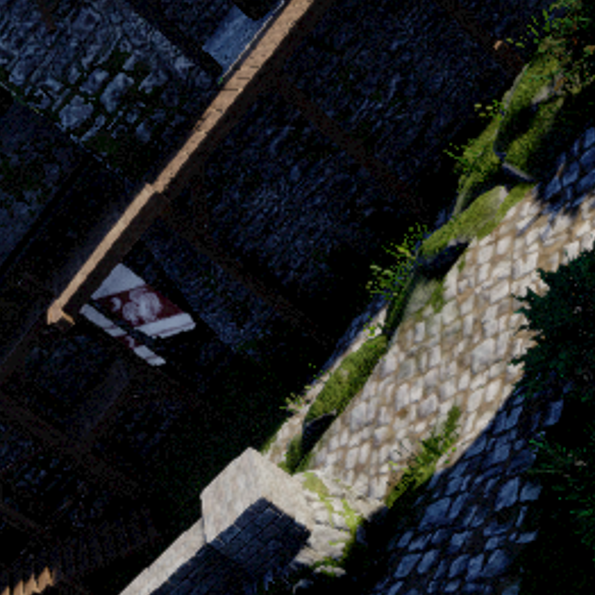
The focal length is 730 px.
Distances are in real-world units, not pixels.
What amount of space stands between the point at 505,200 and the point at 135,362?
10500 mm

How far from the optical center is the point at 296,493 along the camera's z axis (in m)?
9.73

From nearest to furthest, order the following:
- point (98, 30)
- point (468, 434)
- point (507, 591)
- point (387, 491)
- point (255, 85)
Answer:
point (507, 591)
point (468, 434)
point (387, 491)
point (255, 85)
point (98, 30)

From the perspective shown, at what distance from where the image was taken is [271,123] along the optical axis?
64.4ft

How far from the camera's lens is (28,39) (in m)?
17.5

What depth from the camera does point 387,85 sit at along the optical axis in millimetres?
20179

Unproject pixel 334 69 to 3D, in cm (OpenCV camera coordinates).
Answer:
(82, -609, 1985)

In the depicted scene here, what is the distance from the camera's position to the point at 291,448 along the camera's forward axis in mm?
15227

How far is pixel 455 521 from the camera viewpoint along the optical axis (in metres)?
8.83

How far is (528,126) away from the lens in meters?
13.3

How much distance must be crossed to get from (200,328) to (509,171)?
1273cm

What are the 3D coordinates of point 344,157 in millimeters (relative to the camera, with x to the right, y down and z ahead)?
(1052, -3753, 20067)

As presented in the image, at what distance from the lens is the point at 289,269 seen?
20330mm

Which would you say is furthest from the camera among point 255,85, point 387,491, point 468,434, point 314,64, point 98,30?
point 314,64

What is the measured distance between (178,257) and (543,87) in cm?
979

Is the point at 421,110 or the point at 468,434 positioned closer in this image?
the point at 468,434

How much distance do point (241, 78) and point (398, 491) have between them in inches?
420

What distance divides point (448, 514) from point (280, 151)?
498 inches

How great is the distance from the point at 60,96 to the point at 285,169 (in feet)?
20.8

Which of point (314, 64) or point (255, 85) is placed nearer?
point (255, 85)

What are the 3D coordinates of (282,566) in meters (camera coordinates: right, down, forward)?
(-0.27, 3.32, 9.33)

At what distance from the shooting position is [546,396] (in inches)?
372

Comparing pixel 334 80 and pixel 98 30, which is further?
pixel 334 80
